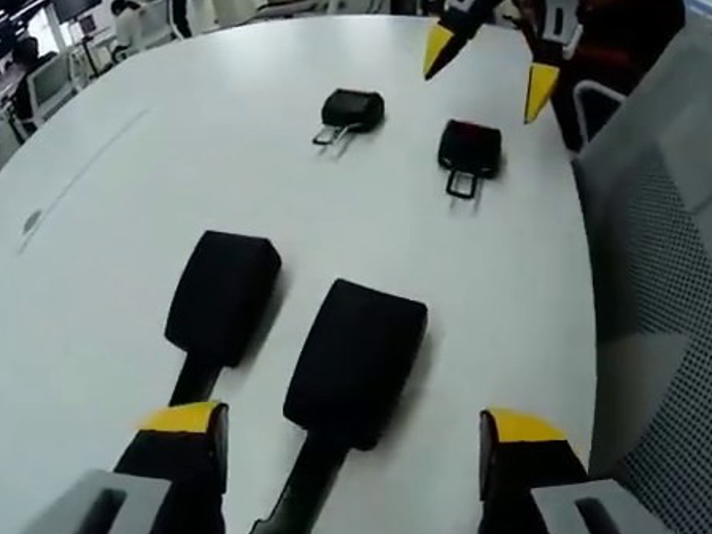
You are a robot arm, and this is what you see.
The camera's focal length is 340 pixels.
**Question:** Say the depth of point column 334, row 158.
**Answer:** It's 27.0 centimeters away.

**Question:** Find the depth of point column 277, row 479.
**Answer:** Around 13.9 centimeters.

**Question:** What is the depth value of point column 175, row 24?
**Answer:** I'd estimate 176.4 centimeters.

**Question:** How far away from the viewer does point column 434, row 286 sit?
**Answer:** Maybe 19.6 centimeters.

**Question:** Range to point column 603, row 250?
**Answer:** Estimated at 21.5 centimeters.

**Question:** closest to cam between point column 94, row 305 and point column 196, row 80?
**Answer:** Point column 94, row 305 is the nearer one.

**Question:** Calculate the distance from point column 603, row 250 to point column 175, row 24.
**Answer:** roughly 282.2 centimeters

